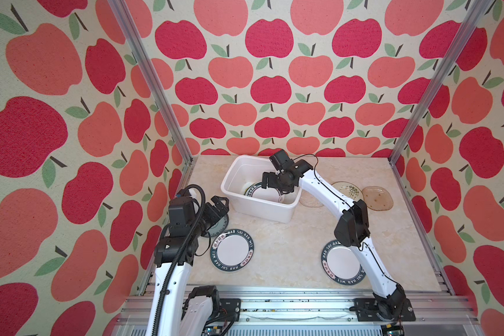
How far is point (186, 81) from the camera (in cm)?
93.3
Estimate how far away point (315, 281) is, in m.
0.819
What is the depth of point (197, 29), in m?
0.794
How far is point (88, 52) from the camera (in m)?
0.607
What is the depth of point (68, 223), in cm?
56.1
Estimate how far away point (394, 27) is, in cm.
79.0
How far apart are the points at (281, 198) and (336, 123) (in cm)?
48.4
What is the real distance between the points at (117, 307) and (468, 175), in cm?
133.1
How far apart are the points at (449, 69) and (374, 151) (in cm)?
49.0
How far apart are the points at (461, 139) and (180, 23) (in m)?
1.120
